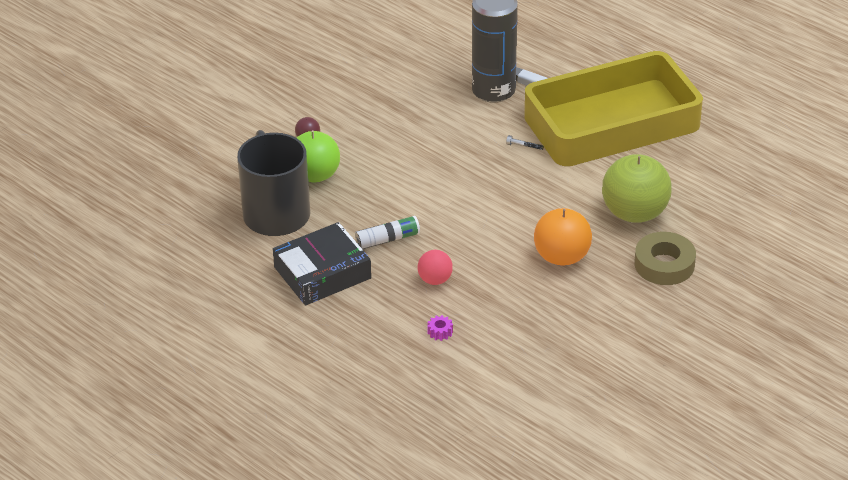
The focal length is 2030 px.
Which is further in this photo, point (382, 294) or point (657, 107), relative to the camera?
point (657, 107)

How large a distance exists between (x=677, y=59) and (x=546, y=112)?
23.2cm

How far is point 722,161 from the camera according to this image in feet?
7.728

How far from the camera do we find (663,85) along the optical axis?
2.458 meters

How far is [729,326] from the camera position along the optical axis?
7.065 ft

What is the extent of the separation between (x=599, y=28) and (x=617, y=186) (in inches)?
14.80

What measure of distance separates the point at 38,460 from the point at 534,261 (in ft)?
1.906

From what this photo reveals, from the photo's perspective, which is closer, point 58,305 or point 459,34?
point 58,305

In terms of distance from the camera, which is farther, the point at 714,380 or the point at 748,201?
the point at 748,201

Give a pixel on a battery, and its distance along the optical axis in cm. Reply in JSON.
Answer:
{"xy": [387, 232], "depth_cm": 224.4}

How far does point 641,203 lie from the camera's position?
2232 mm

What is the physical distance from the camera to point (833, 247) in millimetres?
2244

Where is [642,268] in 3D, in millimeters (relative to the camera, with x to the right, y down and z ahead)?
(237, 31, 2203)

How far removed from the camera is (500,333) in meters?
2.150

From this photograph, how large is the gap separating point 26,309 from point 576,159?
648mm

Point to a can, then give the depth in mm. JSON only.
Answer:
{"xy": [494, 49], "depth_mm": 2384}

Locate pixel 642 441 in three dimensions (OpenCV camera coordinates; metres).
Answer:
(0.219, 0.202, 2.034)

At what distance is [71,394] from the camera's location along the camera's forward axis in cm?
209.1

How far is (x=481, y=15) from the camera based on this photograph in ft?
7.736
